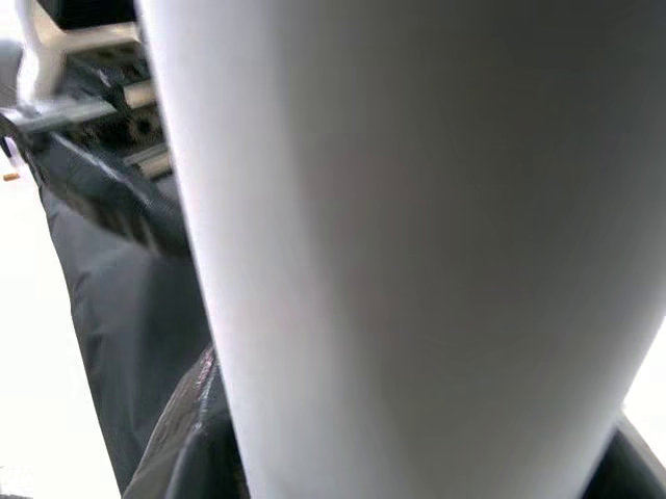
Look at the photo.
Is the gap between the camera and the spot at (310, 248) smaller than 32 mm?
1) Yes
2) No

2

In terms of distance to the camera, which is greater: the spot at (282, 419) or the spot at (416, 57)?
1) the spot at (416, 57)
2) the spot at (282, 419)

2

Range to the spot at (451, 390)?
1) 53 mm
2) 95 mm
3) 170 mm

1

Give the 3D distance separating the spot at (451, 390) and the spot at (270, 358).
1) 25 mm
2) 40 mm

1

